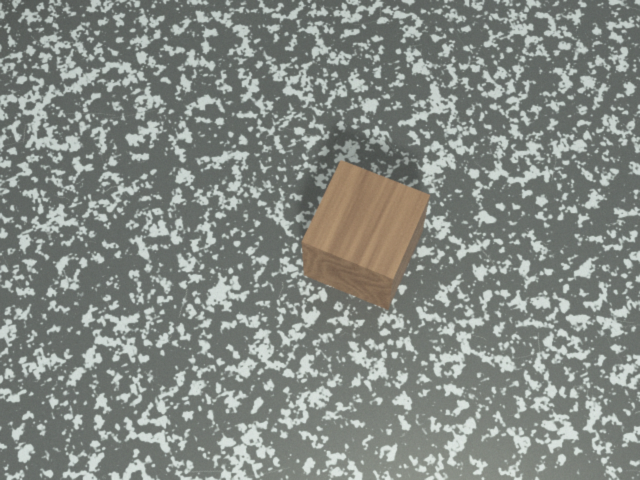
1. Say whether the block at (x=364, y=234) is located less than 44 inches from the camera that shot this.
Yep
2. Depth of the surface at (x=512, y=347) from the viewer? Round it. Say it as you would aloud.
Twenty-one inches
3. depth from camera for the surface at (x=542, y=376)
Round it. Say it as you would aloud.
Twenty-one inches
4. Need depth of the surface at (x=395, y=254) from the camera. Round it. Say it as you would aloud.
Twenty inches
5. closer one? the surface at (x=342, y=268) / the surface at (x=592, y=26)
The surface at (x=342, y=268)
